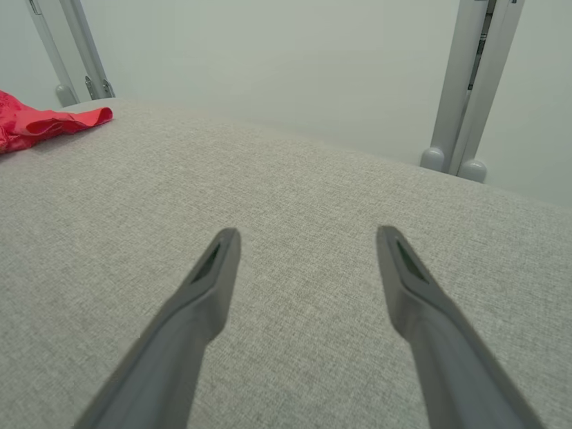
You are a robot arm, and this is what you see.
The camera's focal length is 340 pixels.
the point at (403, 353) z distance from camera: 16 cm
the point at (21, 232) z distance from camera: 25 cm
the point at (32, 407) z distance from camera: 15 cm
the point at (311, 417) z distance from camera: 14 cm
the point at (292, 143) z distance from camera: 35 cm
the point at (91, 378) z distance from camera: 16 cm
